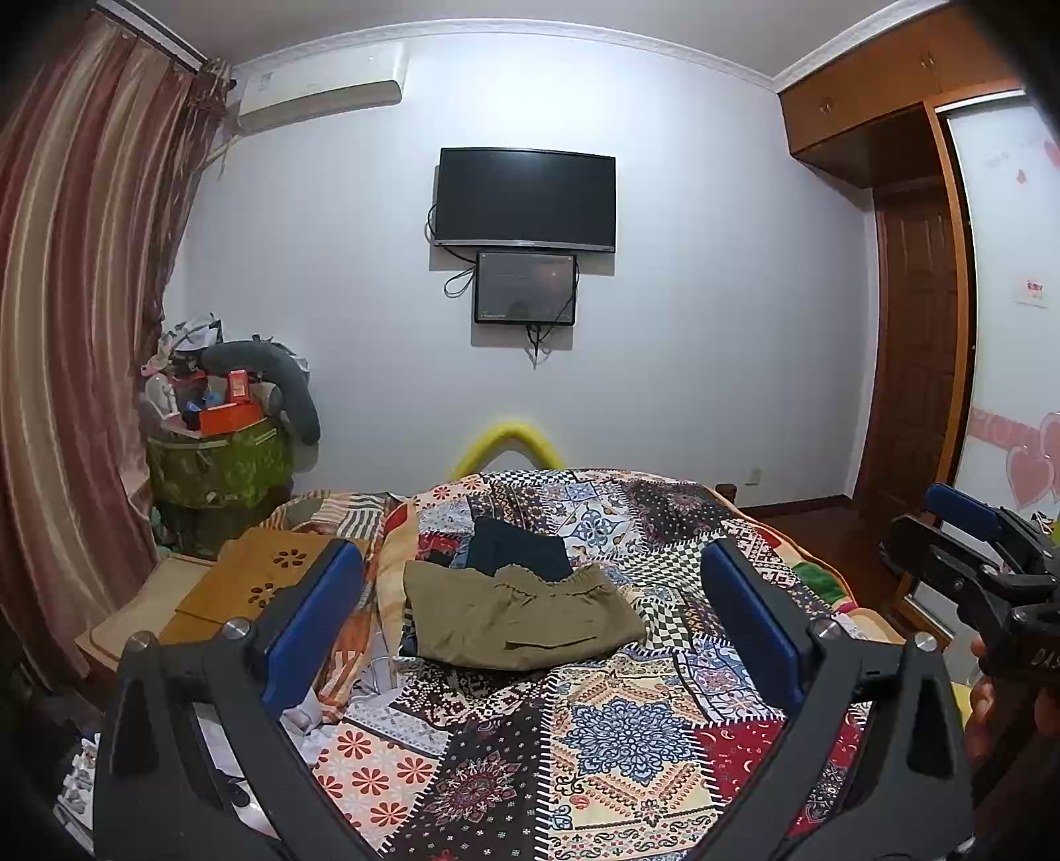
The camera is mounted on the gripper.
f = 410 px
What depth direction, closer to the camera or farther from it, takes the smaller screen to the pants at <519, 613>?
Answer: Closer
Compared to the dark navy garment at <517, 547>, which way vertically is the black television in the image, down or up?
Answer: Up
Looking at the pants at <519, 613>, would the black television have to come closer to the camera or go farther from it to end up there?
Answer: Closer
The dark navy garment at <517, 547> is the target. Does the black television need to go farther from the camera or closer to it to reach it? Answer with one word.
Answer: Closer
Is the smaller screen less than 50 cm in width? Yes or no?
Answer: Yes
